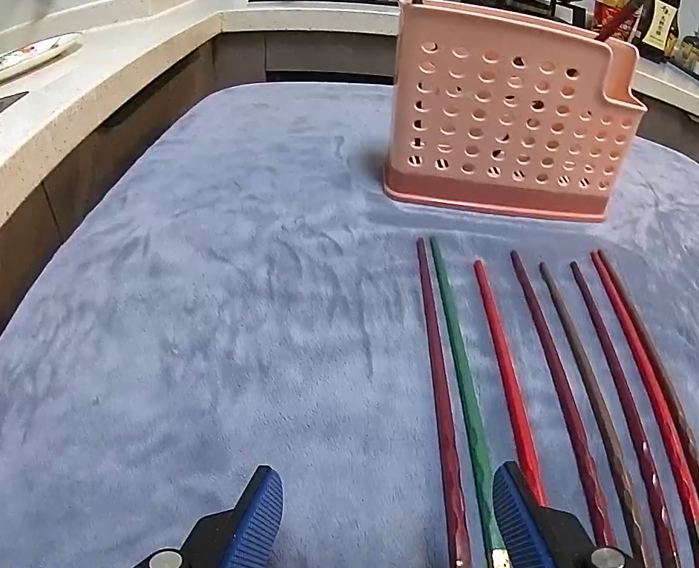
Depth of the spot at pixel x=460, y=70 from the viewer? roughly 26.7 centimetres
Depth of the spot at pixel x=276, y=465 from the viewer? roughly 18.1 centimetres
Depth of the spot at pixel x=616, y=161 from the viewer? roughly 30.0 centimetres
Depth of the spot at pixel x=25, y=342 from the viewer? roughly 22.5 centimetres
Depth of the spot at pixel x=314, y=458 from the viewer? roughly 18.4 centimetres
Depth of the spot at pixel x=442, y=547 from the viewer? roughly 15.5 centimetres
